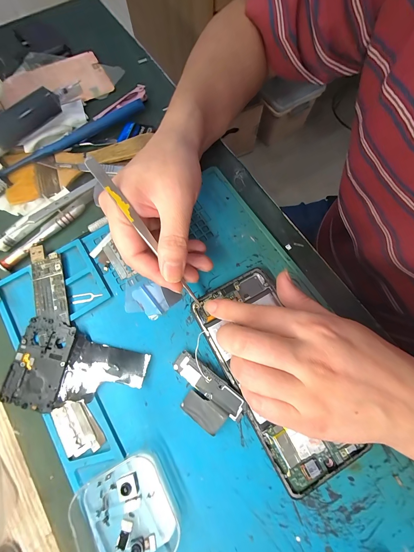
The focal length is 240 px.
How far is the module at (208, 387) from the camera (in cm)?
19.1
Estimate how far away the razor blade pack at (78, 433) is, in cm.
18.5
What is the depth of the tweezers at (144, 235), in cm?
18.1
